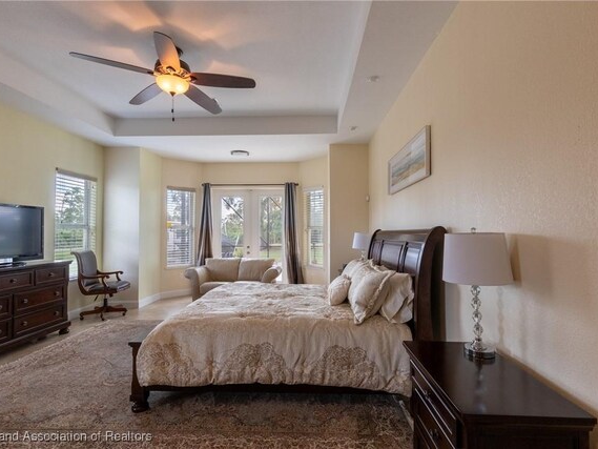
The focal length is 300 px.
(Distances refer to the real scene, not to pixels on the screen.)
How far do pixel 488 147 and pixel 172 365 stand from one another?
248 cm

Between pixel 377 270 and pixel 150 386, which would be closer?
pixel 150 386

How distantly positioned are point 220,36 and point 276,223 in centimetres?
424

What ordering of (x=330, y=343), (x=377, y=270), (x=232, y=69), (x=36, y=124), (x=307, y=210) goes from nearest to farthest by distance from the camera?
(x=330, y=343) → (x=377, y=270) → (x=232, y=69) → (x=36, y=124) → (x=307, y=210)

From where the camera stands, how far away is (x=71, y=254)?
4653 millimetres

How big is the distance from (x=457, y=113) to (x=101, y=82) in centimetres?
379

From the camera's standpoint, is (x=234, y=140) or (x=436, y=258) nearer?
(x=436, y=258)

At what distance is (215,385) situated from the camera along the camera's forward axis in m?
2.20

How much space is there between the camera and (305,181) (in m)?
6.36

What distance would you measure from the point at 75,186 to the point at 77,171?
0.24 meters

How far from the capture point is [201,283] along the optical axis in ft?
16.3

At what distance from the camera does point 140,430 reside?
2.00 metres

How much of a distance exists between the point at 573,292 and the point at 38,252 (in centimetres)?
496

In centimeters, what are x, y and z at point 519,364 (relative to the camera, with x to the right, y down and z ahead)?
(102, 64, 140)

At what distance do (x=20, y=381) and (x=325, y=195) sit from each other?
16.1 ft

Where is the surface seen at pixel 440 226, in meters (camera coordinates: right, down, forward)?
(1.03, 0.02, 2.21)

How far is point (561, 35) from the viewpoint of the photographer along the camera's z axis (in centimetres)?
117

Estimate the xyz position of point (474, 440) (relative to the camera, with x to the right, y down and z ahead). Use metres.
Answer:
(0.58, 0.72, 1.01)

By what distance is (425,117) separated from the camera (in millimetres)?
2566

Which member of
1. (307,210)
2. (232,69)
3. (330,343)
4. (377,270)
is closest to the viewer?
(330,343)

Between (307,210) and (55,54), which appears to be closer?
(55,54)

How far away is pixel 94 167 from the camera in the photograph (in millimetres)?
5080

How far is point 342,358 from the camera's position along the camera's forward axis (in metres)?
2.15
